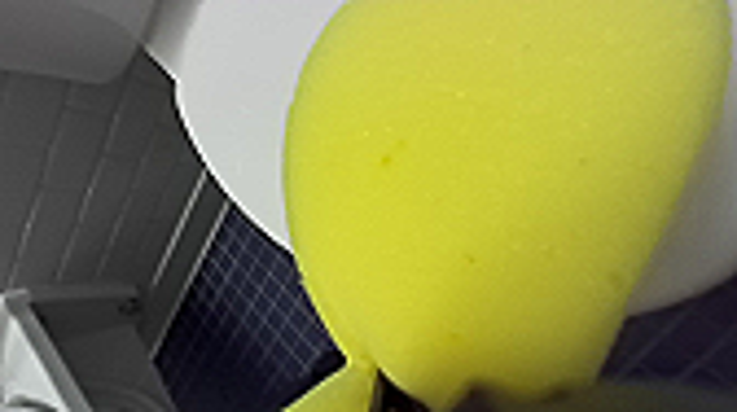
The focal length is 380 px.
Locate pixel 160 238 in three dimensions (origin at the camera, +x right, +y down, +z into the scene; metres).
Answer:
(-0.484, 0.072, 0.935)

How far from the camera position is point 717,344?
0.53 metres

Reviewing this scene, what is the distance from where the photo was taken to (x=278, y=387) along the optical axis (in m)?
0.92

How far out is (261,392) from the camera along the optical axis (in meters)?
0.95

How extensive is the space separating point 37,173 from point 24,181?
0.078ft

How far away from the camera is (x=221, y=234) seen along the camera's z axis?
1.03m

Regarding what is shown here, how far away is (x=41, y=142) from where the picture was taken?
0.64 metres

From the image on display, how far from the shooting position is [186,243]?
1009 mm

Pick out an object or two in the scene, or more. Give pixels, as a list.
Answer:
- sponge [484, 186]

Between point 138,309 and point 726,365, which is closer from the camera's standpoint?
point 726,365

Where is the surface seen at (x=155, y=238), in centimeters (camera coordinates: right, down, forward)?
(-49.0, 7.2, 92.6)

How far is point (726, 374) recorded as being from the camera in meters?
0.53

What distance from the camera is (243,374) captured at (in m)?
0.98

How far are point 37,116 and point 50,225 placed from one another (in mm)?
225

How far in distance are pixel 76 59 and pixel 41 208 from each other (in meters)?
0.40

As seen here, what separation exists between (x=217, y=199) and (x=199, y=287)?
26.3 centimetres

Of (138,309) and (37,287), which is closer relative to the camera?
(37,287)

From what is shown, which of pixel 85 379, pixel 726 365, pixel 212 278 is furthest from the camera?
pixel 212 278
